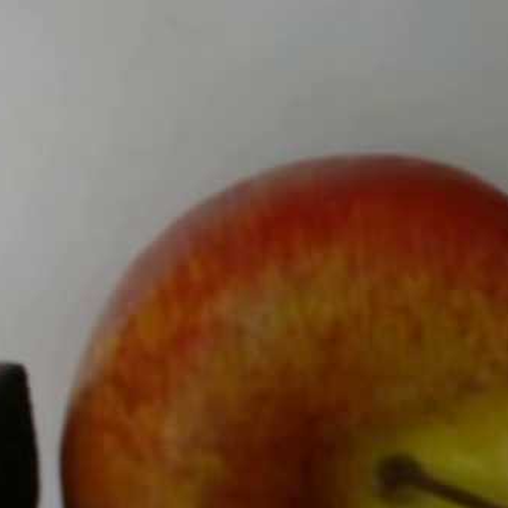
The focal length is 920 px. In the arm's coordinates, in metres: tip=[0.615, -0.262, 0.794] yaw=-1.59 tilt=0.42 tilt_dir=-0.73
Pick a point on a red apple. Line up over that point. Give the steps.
Red apple: at (347, 313)
Where the gripper would land: (407, 410)
Error right in the image ≈ -0.011 m
Error up in the image ≈ 0.016 m
Image right, in the arm's axes = (cos(yaw), sin(yaw)) = (cos(-1.59), sin(-1.59)) = (-0.019, -1.000)
Image up, in the arm's axes = (-sin(yaw), cos(yaw)) = (1.000, -0.019)
Move = error right × image right + error up × image up = -0.011 × (-0.019, -1.000) + 0.016 × (1.000, -0.019) = (0.016, 0.011) m
New position = tip + move = (0.615, -0.262) + (0.016, 0.011) = (0.631, -0.251) m
Distance to move = √(0.016² + 0.011²) = 0.019 m
Already lined up (within 0.02 m)? 0.019 < 0.02, so yes
